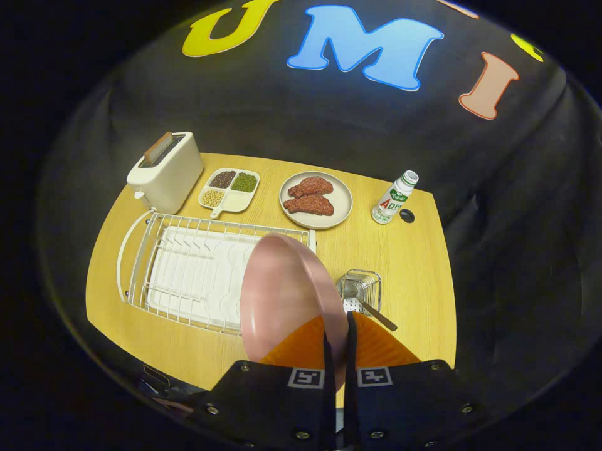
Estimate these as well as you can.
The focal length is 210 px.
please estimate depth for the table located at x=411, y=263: around 48 centimeters
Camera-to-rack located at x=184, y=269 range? around 42 centimeters
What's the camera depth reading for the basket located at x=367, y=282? around 39 centimeters
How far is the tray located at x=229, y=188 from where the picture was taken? around 56 centimeters
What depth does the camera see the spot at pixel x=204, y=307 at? around 38 centimeters
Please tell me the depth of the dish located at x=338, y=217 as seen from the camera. around 54 centimeters
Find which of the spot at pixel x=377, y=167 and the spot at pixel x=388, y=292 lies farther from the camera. the spot at pixel x=377, y=167
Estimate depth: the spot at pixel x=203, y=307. around 38 centimeters
